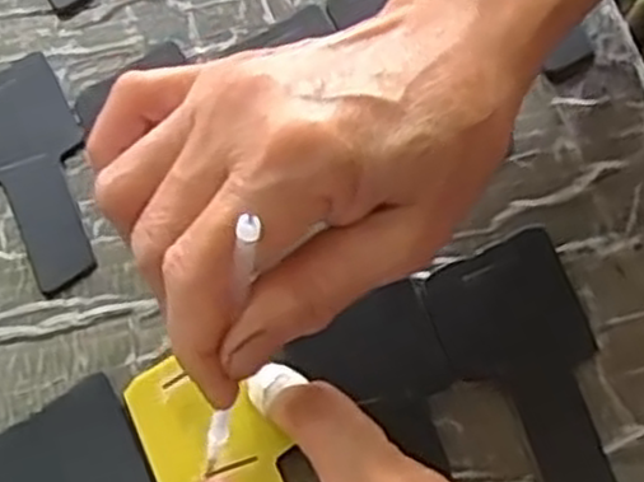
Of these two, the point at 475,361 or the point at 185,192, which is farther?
the point at 475,361

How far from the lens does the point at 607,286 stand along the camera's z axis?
1.050 ft

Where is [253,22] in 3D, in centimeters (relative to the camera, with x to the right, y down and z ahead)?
(-2.6, -8.5, 35.3)

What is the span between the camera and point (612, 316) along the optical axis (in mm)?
317

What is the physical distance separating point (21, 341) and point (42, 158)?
6.7cm

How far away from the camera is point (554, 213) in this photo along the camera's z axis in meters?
0.329

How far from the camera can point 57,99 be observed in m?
0.336

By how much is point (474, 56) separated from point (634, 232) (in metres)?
0.116

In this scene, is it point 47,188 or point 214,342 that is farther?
point 47,188

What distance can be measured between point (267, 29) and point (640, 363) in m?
0.176

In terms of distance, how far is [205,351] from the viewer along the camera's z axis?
235mm

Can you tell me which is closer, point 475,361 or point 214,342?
point 214,342

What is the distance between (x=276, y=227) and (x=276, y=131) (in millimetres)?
23

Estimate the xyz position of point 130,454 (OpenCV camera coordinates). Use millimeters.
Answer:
(-60, 66, 294)

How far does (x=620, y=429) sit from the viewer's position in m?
0.304

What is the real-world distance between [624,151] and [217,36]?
15.5cm

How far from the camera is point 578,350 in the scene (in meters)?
0.314

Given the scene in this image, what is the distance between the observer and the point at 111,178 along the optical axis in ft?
0.797

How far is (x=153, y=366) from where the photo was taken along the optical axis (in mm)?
302

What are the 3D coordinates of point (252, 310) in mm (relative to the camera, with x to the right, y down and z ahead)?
(-18, 17, 234)

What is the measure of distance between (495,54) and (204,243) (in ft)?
0.306
